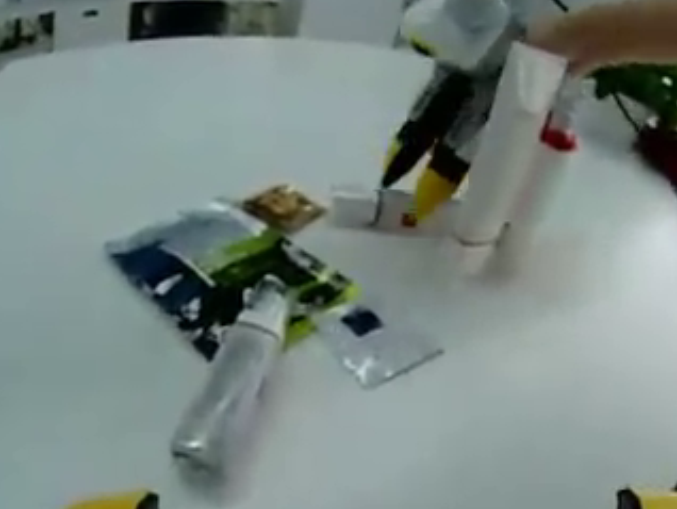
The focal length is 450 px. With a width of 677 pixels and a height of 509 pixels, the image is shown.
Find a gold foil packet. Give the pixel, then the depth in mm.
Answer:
(279, 209), 385 mm

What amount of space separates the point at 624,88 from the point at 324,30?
222.2 cm

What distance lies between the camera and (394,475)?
0.679ft

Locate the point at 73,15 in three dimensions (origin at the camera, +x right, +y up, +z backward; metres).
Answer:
(-1.295, 1.187, -1.688)

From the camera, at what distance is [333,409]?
9.25 inches

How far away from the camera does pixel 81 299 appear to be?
0.874ft

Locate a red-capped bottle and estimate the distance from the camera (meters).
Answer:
(548, 156), 0.314 meters

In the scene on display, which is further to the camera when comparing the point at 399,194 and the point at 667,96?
the point at 667,96

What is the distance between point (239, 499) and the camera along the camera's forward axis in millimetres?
184

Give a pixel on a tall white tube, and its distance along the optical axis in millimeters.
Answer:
(499,165), 298 millimeters

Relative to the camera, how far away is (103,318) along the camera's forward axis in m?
0.258

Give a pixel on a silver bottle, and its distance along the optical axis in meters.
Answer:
[226, 395], 0.197 meters

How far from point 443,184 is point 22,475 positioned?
1.122ft

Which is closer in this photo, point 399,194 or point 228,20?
point 399,194

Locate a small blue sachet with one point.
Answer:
(367, 343)

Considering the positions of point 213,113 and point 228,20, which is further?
point 228,20

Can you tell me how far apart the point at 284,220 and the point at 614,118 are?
3.452 feet

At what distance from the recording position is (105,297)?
10.74 inches

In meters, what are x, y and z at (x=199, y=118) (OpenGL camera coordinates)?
(-0.178, 0.175, -0.538)

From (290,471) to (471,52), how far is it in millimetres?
289

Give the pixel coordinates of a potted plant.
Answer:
[656, 101]

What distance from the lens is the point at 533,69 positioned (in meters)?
0.258

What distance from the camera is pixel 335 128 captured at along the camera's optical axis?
1.872ft
